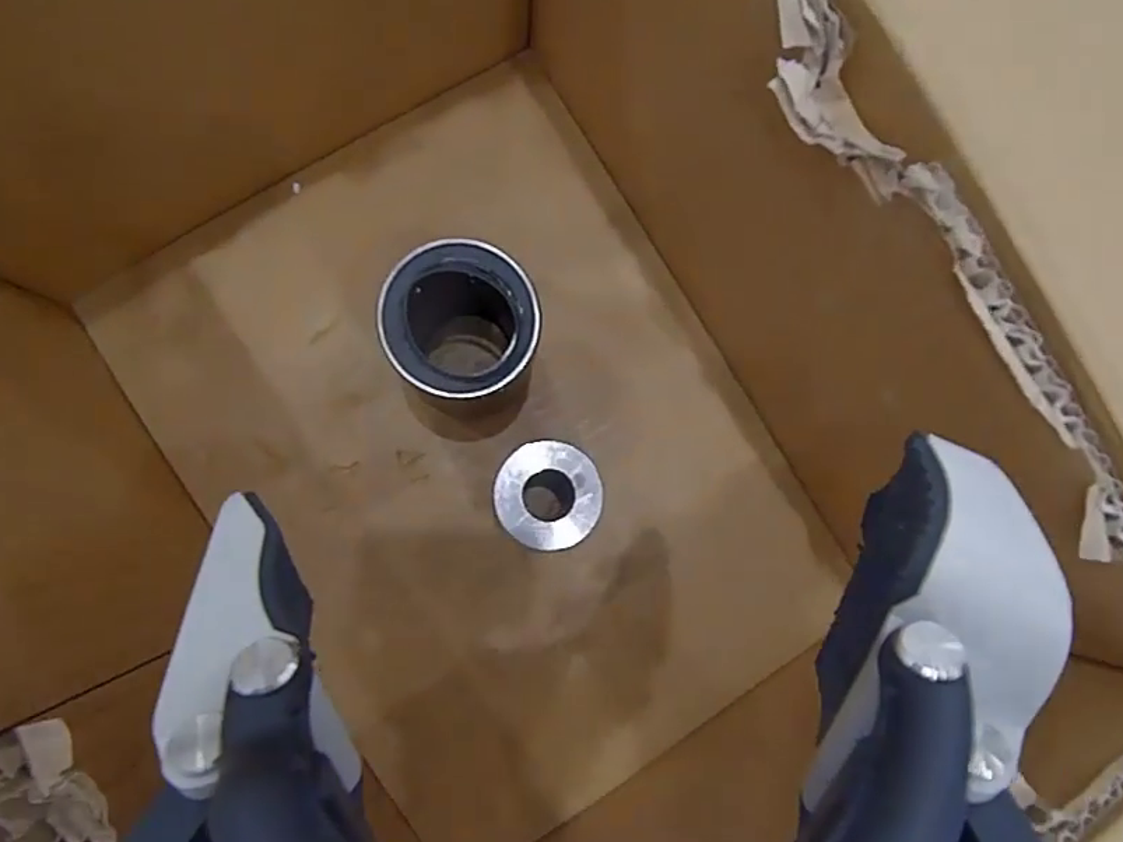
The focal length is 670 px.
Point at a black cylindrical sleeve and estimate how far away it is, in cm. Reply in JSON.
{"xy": [458, 318], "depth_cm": 24.0}
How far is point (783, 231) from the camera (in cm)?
20.5
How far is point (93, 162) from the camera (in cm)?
19.1
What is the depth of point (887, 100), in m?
0.144
